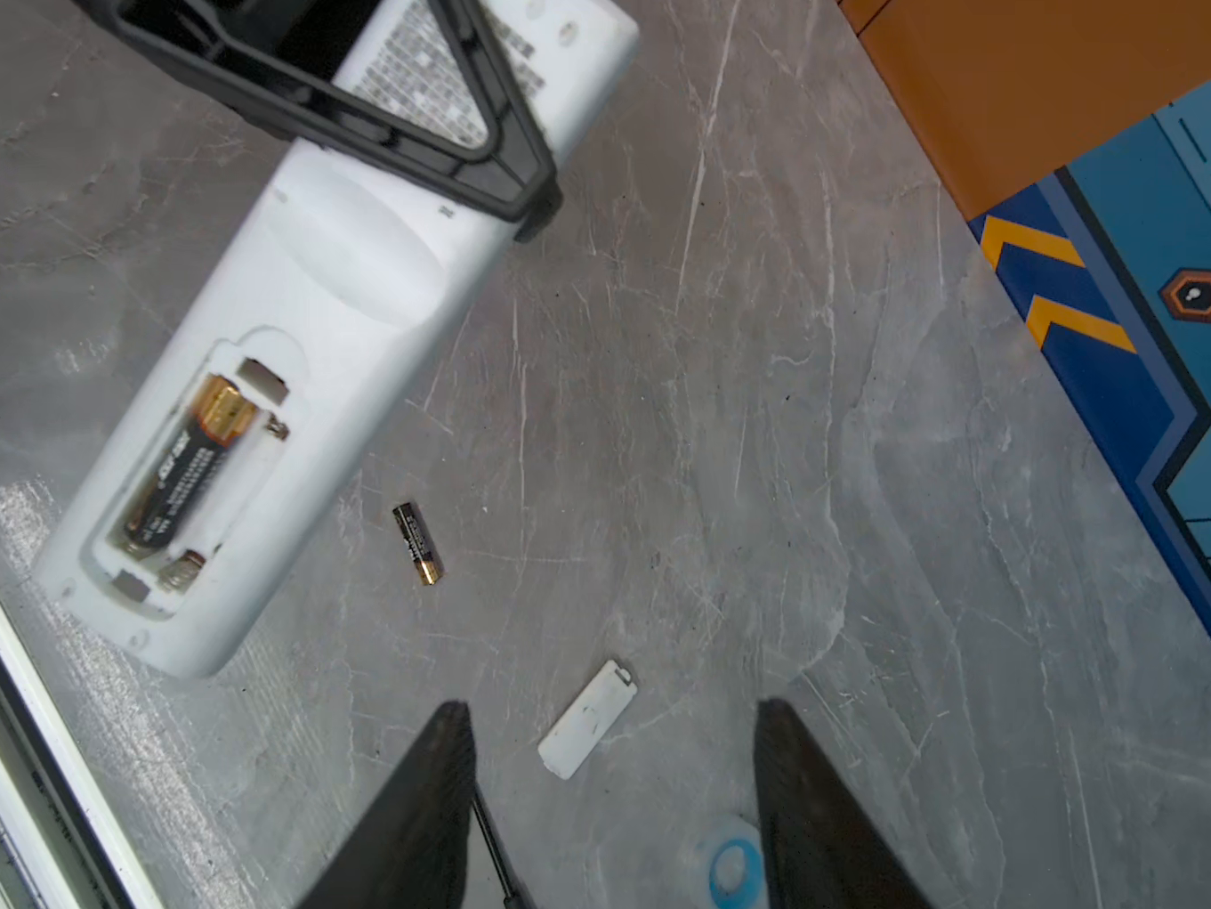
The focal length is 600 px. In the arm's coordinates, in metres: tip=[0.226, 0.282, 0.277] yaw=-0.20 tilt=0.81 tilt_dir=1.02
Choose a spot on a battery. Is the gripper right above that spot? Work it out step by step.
Battery: pixel (221, 415)
Going straight down, the gripper lands at: (456, 618)
Gap right in the image ≈ -0.074 m
Gap up in the image ≈ 0.055 m
Image right, in the arm's axes = (cos(yaw), sin(yaw)) = (cos(-0.20), sin(-0.20)) = (0.980, -0.199)
Image up, in the arm's axes = (-sin(yaw), cos(yaw)) = (0.199, 0.980)
Move = gap right * image right + gap up * image up = -0.074 * (0.980, -0.199) + 0.055 * (0.199, 0.980) = (-0.062, 0.069) m
Goal = tip + move = (0.226, 0.282) + (-0.062, 0.069) = (0.164, 0.351) m
Length of the move = sqrt((-0.062)^2 + 0.069^2) = 0.093 m
Lined up (within 0.02 m)? 0.093 >= 0.02, so no
